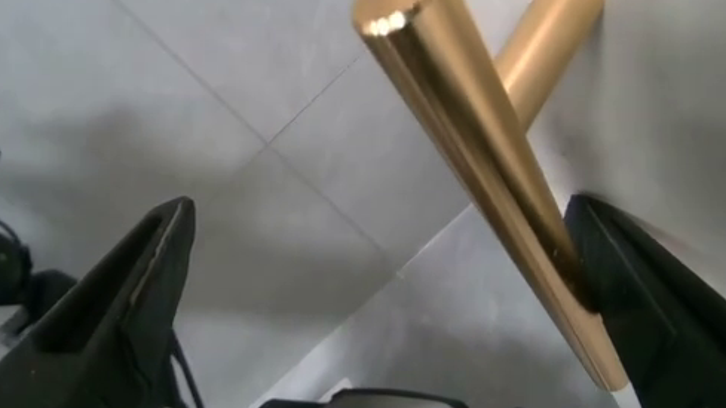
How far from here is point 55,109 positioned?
1.835 ft

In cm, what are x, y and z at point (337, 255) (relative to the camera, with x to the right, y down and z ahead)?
(-4.5, 9.0, 83.8)

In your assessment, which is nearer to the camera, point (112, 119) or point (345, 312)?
point (112, 119)

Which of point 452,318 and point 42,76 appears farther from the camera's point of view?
point 452,318

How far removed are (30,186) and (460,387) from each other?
639mm

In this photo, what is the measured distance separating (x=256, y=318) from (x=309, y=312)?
0.322 feet

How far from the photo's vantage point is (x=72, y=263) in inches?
26.71

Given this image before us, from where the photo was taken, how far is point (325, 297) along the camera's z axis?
88.3 centimetres

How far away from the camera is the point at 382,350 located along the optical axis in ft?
2.620

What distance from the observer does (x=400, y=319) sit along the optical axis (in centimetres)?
81.4

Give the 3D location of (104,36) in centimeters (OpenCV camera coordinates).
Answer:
(-28.8, -18.7, 53.6)

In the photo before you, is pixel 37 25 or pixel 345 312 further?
pixel 345 312

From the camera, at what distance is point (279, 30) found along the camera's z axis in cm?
60.0

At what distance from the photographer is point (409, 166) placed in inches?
30.92

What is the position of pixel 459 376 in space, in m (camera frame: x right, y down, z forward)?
(0.141, 0.253, 0.711)

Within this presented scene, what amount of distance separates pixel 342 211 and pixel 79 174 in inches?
14.84

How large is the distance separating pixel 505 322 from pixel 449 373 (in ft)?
0.369

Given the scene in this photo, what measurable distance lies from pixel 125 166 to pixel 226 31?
22.1 cm

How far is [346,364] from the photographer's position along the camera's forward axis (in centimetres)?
82.9

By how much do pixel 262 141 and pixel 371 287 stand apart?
367mm

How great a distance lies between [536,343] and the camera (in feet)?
2.248
